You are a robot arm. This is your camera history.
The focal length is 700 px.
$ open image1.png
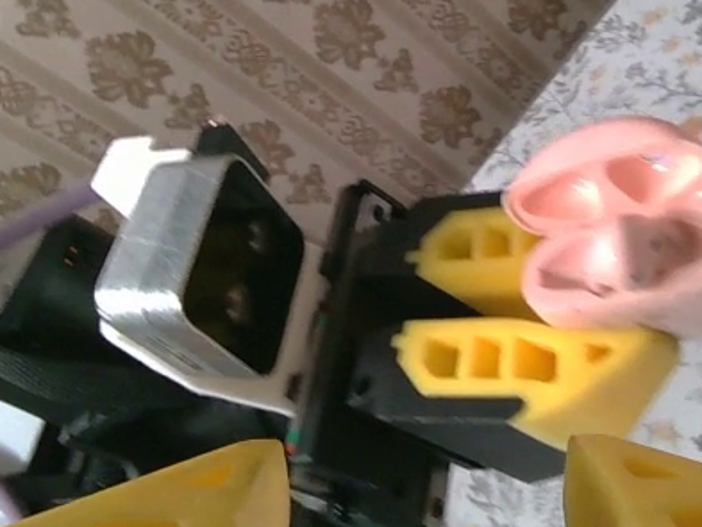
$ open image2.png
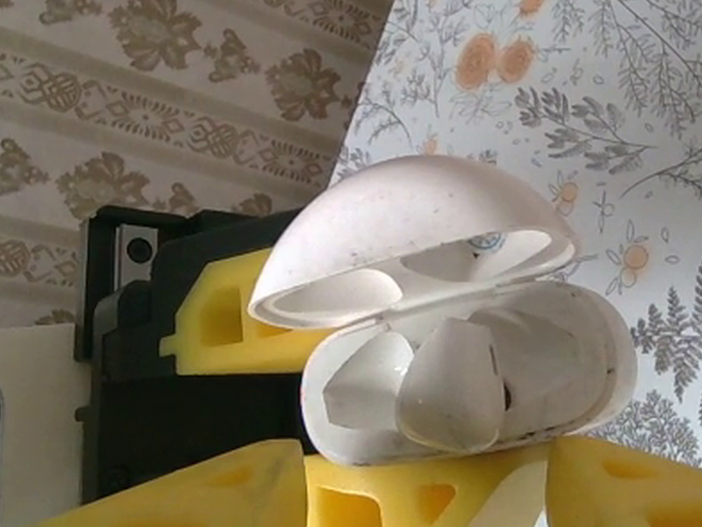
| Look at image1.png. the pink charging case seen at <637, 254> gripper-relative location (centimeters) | 4.5 right, 0.1 up, 5.7 forward |
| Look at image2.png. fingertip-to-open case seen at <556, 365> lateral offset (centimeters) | 1.7 right |
